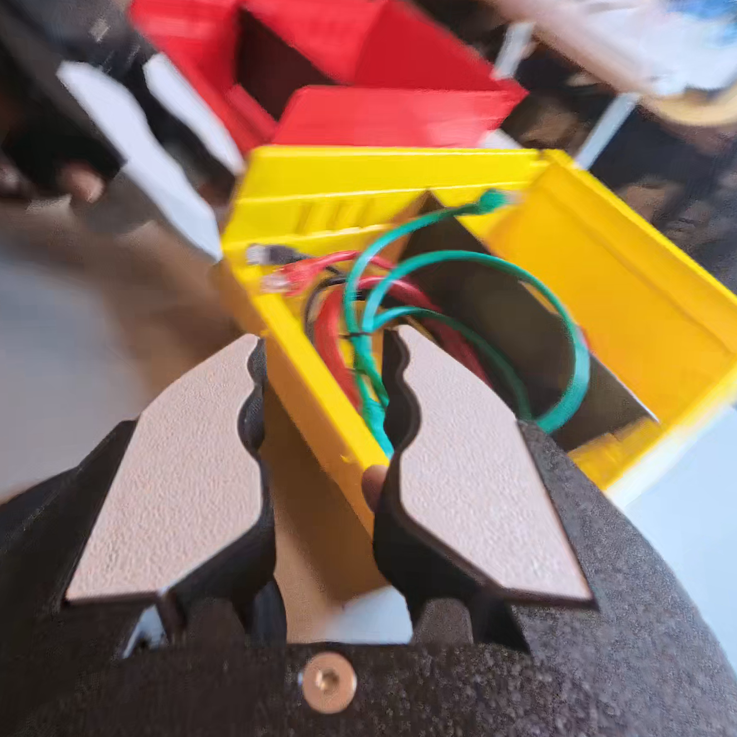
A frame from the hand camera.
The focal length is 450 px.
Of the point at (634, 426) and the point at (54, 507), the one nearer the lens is the point at (54, 507).
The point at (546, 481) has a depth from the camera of 8.3 centimetres.
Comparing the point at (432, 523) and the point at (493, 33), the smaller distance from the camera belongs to the point at (432, 523).
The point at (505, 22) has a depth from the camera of 175.4 centimetres.
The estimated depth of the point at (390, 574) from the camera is 7.6 centimetres.
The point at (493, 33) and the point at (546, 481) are 226.3 centimetres apart.
